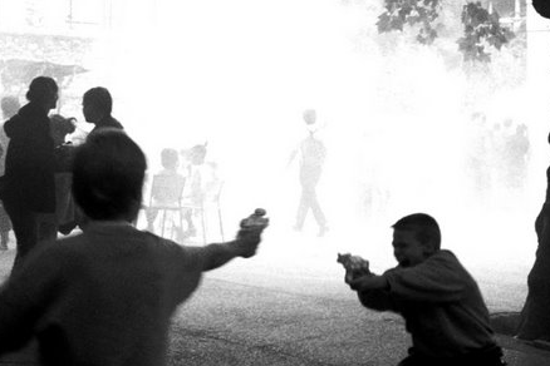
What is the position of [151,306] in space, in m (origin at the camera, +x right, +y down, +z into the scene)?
(-0.32, 0.32, 3.13)

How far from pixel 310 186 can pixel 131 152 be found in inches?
659

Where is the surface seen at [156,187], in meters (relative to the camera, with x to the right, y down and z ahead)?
(-1.81, 0.07, 18.22)

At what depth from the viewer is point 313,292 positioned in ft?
40.4

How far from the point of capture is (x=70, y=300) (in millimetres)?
3021

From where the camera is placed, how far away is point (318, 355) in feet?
28.4

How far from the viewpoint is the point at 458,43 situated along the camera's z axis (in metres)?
15.7

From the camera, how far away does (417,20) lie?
15.8 m

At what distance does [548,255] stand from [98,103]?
3695 mm

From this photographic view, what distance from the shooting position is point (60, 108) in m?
34.2

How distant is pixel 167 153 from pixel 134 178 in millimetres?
15135

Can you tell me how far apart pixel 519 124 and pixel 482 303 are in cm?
2201

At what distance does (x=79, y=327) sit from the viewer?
3.02 m

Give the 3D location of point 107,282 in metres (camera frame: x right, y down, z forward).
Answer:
(-0.43, 0.26, 3.06)

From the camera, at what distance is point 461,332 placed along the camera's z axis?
16.7 feet

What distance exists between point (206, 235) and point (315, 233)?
1.98 m

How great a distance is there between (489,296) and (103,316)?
10162 millimetres

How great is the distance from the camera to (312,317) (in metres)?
10.5
